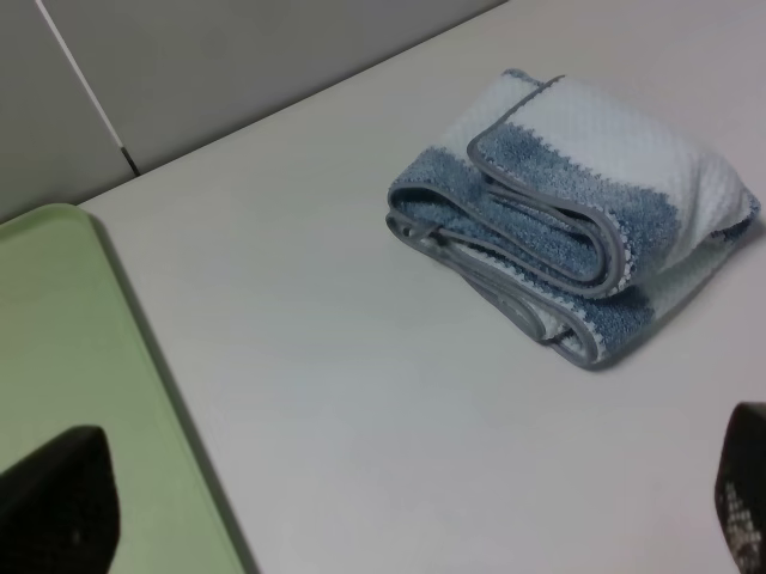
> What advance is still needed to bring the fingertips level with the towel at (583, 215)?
0.318 m
